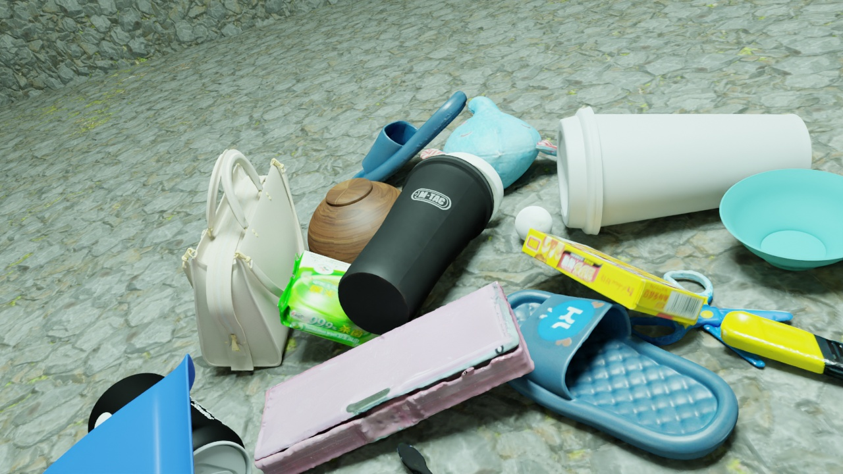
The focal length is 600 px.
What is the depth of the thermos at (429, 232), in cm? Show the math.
Opposite edges: (476, 156), (358, 326)
Actual size parallel to the image plane ≈ 21.0 cm
Size in the image = √((476 − 358)² + (326 − 156)²) = 207 px
Depth = focal length × actual size ÷ size in the image = 600 × 21.0 ÷ 207 = 60.9 cm
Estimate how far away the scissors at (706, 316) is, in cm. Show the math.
Opposite edges: (644, 316), (762, 368)
Actual size parallel to the image plane ≈ 10.8 cm
Size in the image = √((762 − 644)² + (368 − 316)²) = 129 px
Depth = focal length × actual size ÷ size in the image = 600 × 10.8 ÷ 129 = 50.2 cm
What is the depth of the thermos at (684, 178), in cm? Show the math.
Opposite edges: (557, 166), (811, 166)
Actual size parallel to the image plane ≈ 25.7 cm
Size in the image = 811 − 557 = 254 px
Depth = focal length × actual size ÷ size in the image = 600 × 25.7 ÷ 254 = 60.7 cm
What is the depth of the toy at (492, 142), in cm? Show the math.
Opposite edges: (466, 103), (555, 156)
Actual size parallel to the image plane ≈ 13.6 cm
Size in the image = √((555 − 466)² + (156 − 103)²) = 104 px
Depth = focal length × actual size ÷ size in the image = 600 × 13.6 ÷ 104 = 78.5 cm
